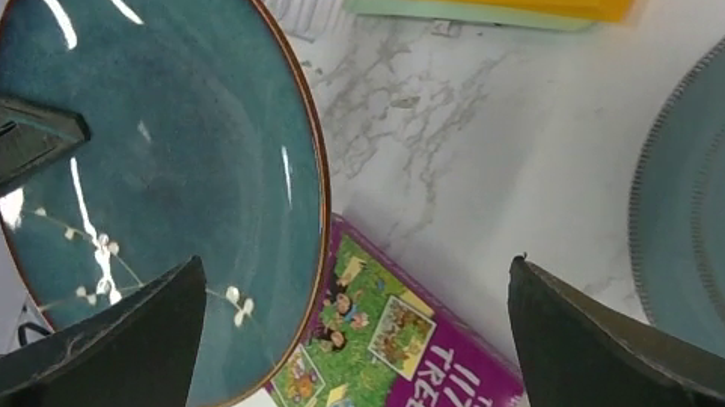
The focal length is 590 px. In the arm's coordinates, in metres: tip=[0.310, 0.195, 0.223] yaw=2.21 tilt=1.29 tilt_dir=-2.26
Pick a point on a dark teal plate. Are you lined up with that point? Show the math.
Dark teal plate: at (130, 29)
Going straight down, the gripper lands at: (622, 335)
Offset right in the picture ≈ -0.121 m
Offset up in the picture ≈ 0.124 m
Picture right, in the arm's axes = (cos(yaw), sin(yaw)) = (cos(2.21), sin(2.21)) = (-0.597, 0.803)
Picture up, in the arm's axes = (-sin(yaw), cos(yaw)) = (-0.803, -0.597)
Move = offset right × picture right + offset up × picture up = -0.121 × (-0.597, 0.803) + 0.124 × (-0.803, -0.597) = (-0.027, -0.171) m
New position = tip + move = (0.310, 0.195) + (-0.027, -0.171) = (0.283, 0.024) m
Distance to move = √((-0.027)² + (-0.171)²) = 0.173 m
Lined up (within 0.02 m)? 0.173 ≥ 0.02, so no
